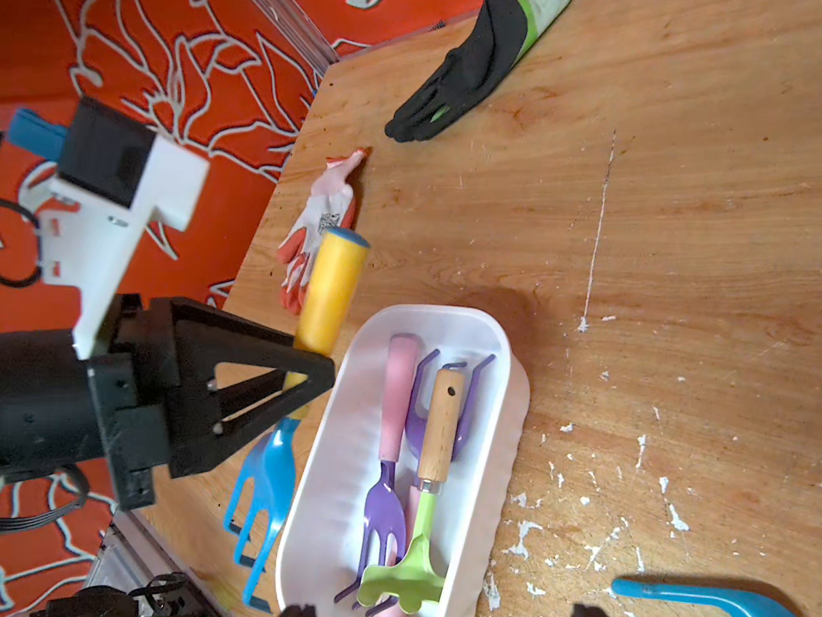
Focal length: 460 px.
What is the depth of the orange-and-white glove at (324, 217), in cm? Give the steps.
True span ~ 20.9 cm
Edge pixels: (281, 299), (361, 149)
Span in the image = sqrt((361 - 281)**2 + (299 - 149)**2) = 170 px
Depth = focal length * true span / span in the image = 460 * 20.9 / 170 = 56.6 cm
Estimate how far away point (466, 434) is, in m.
0.36
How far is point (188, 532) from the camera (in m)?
0.55
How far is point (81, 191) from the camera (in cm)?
17.4
